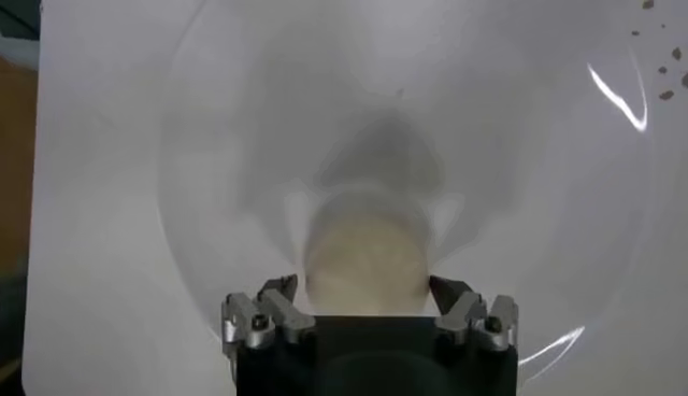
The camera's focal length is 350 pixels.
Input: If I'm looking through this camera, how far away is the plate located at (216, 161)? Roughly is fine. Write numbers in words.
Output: twenty-two centimetres
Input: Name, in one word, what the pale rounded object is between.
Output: Fingers
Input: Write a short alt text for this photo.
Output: Robot gripper around a pale, rounded object
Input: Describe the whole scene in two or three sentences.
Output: A black gripper with grey metal jaw joints reaches in from the bottom edge, its fingers on either side of a pale, rounded, cream-coloured object. Beneath it is a shiny white dish with a faint circular rim, catching bright reflections on the right. A few small brown specks show in the upper right corner, and a brown and dark strip runs down the left edge.
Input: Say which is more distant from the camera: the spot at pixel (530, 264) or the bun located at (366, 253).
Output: the spot at pixel (530, 264)
